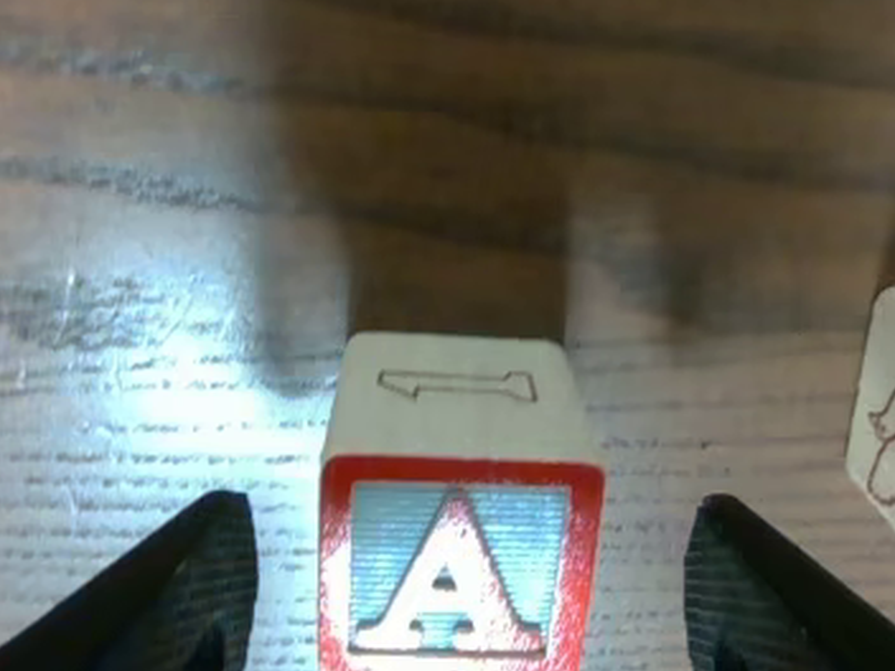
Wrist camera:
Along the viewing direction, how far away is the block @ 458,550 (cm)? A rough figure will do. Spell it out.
nine centimetres

